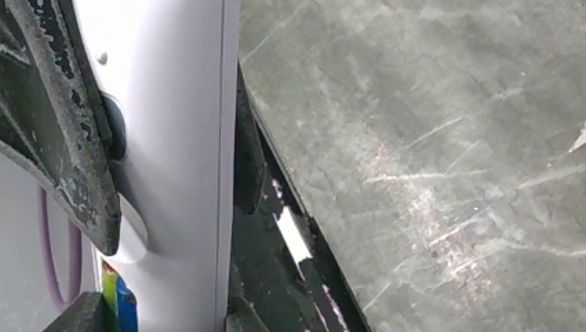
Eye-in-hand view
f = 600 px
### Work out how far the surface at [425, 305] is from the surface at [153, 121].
distance from the surface at [425, 305] to the surface at [153, 121] is roughly 0.183 m

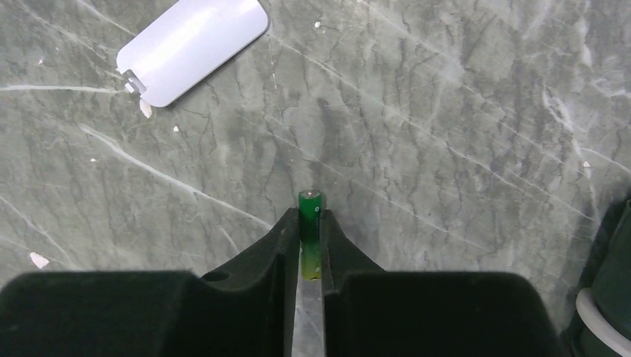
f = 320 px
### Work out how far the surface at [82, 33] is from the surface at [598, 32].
distance from the surface at [82, 33] to the surface at [598, 32] is roughly 0.206 m

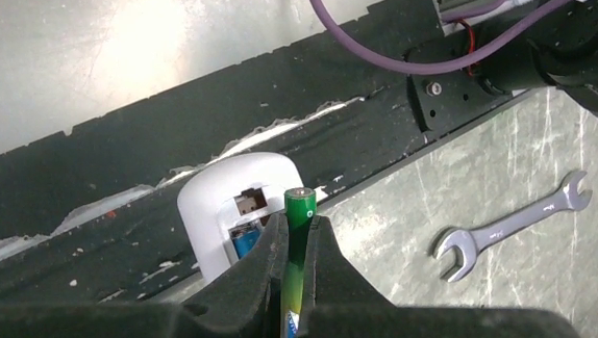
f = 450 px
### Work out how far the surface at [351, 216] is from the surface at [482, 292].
distance from the surface at [351, 216] to the surface at [482, 292] is roughly 0.173 m

